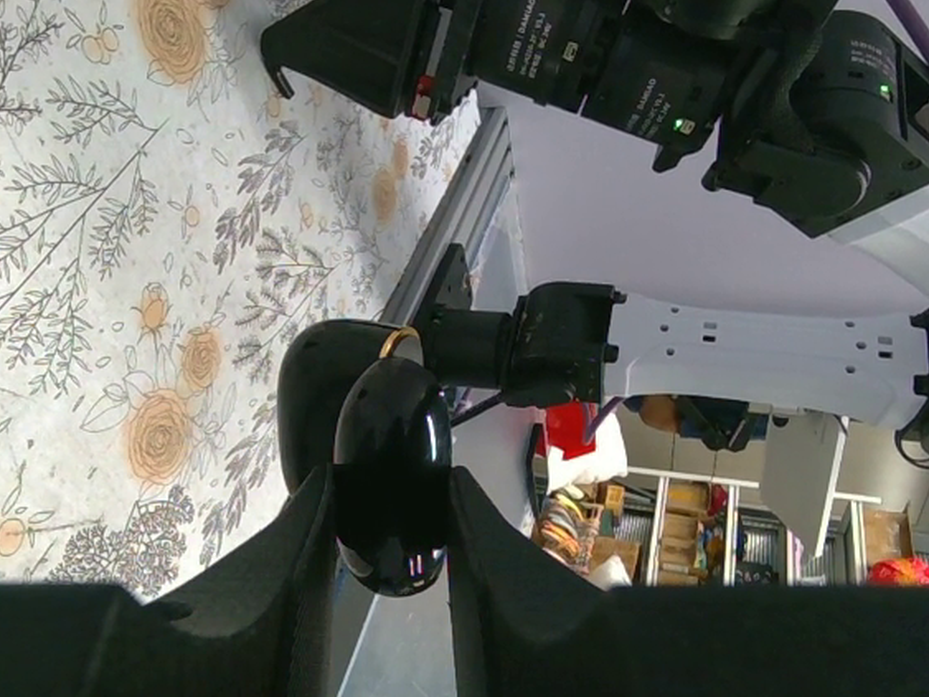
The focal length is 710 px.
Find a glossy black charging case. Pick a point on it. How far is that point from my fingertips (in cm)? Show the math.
Where the fingertips would meet: at (397, 474), depth ≈ 14.9 cm
Glossy black charging case: at (391, 458), depth ≈ 13.0 cm
Forward = object depth − fingertip depth = 13.0 − 14.9 = -1.9 cm
Right of the fingertips ≈ -0.1 cm
Down from the fingertips ≈ -0.5 cm
Total distance = √(forward² + right² + down²) = √((-1.9)² + (-0.1)² + (-0.5)²) = 2.0 cm
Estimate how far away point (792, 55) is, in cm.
27.1
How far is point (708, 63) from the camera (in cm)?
28.8
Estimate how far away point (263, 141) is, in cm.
35.8
